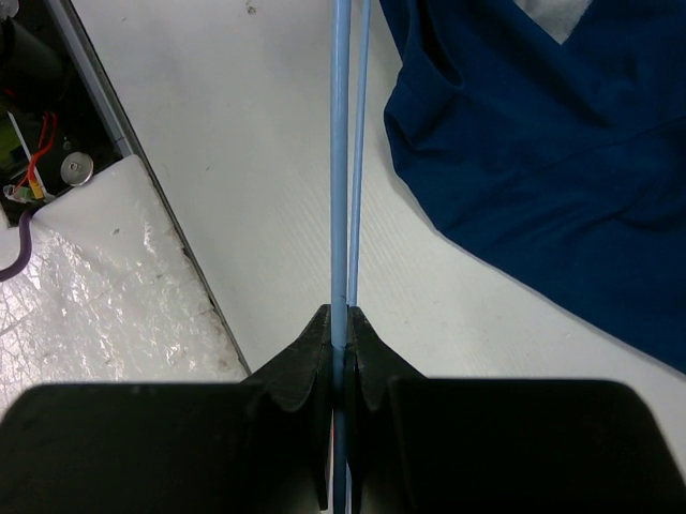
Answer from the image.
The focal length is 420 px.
1. please estimate depth for pixel column 250, row 342
(Unit: millimetres) Roughly is fine. Spell it out.
three hundred twenty-three millimetres
2. Which one is more distant from the lens: pixel column 356, row 242 or pixel column 540, row 391?
pixel column 356, row 242
3. Could you work out the distance between pixel column 646, row 56 and pixel column 528, row 315 (millimetres)? Roughly is fine. Spell it out.
one hundred ninety-seven millimetres
4. Depth of pixel column 528, row 315 from the viewer (millimetres)? Roughly is fine. Spell it out.
three hundred two millimetres
5. Where along the depth axis is pixel column 642, row 121, counting from the camera (millimetres)? Roughly is fine. Spell it out.
two hundred eighty-seven millimetres
6. Say the depth of pixel column 646, row 56. (Unit: millimetres) Roughly is fine. Spell it out.
two hundred eighty-eight millimetres
